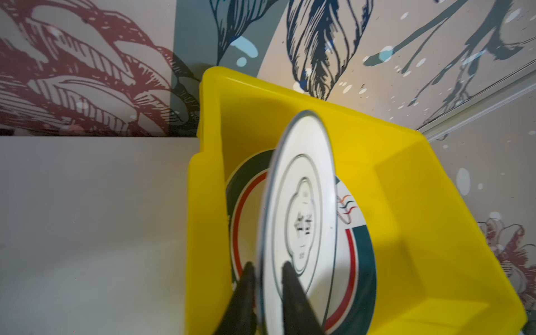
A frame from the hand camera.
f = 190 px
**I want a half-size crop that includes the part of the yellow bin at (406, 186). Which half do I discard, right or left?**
left

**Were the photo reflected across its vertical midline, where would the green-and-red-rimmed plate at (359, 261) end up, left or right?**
left

